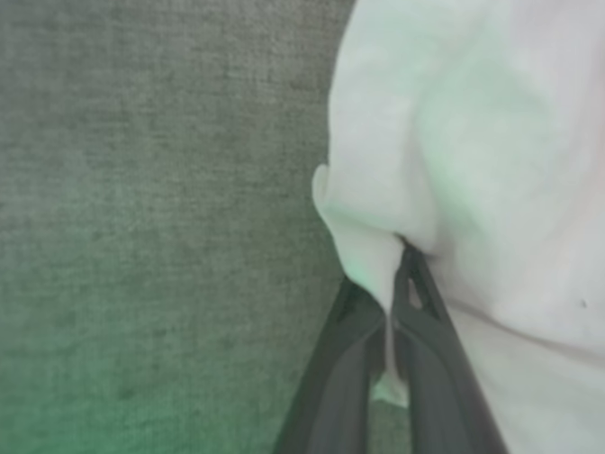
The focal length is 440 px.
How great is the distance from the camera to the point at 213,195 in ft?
0.257

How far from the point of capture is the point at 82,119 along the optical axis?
77 millimetres

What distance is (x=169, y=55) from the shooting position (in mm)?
76

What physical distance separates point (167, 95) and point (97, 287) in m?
0.032

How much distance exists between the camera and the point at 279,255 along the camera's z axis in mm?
80

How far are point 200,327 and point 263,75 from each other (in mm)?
44

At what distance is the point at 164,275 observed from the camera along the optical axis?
0.259 feet

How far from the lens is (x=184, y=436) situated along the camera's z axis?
82 mm

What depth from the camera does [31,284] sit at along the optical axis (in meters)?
0.078

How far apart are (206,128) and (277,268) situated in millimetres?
26

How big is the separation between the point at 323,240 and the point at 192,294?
2.3 cm

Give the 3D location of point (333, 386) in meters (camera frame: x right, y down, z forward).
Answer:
(0.005, 0.022, 0.065)

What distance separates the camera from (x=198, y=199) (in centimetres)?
7.8

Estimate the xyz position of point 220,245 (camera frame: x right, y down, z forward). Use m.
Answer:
(-0.013, 0.003, 0.079)

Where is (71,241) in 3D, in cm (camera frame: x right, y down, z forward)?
(-3.5, 0.2, 7.8)

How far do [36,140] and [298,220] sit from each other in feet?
0.139

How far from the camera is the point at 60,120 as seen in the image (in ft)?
0.250

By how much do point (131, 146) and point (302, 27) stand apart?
1.36 inches
